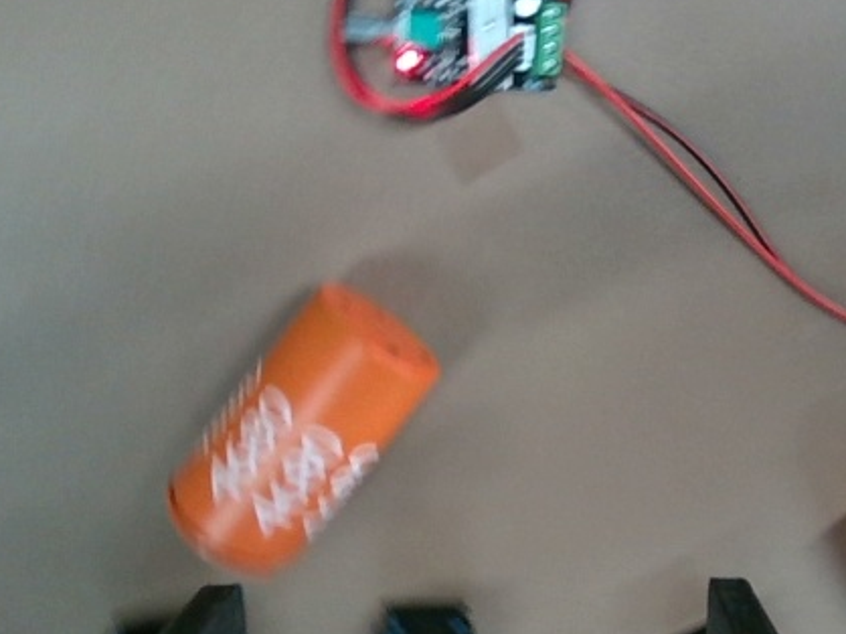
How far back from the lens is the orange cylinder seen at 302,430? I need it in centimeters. 22.4 cm.
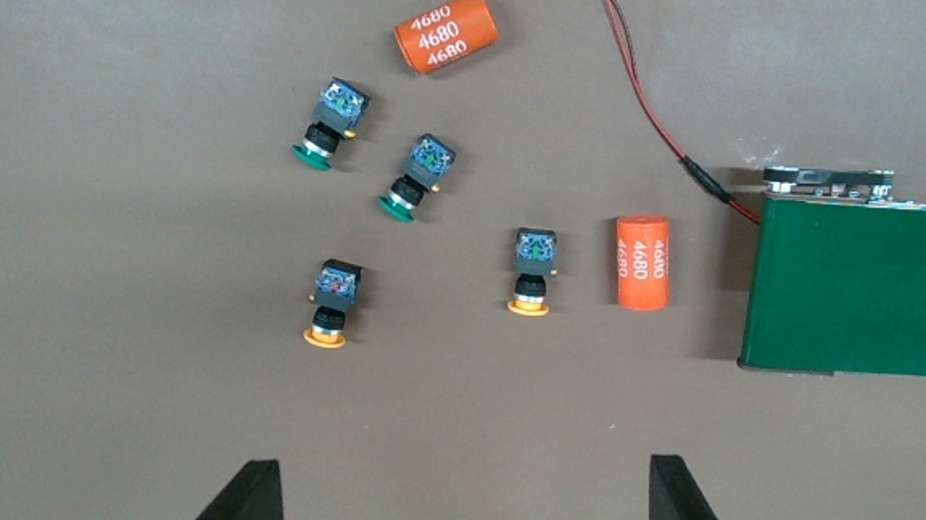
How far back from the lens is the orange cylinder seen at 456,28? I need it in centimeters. 51.4 cm.
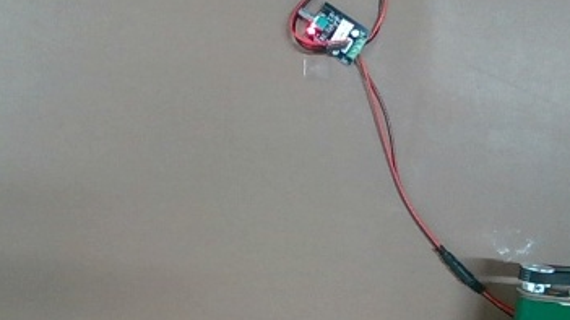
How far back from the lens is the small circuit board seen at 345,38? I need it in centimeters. 54.9 cm.
